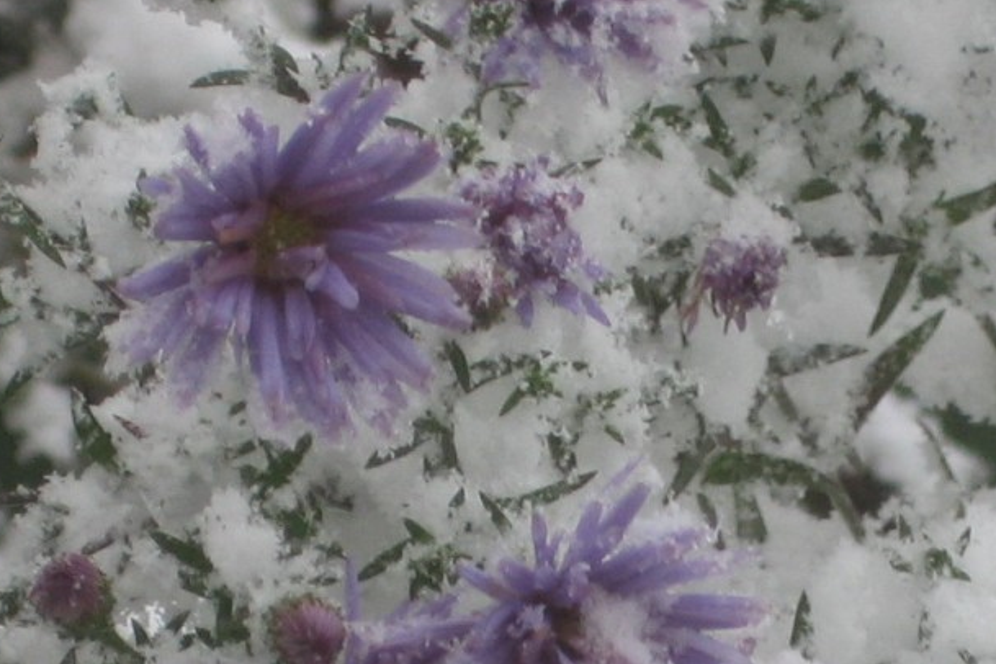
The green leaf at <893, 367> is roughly 3 millimeters across.
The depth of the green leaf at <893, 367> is 266 millimeters.
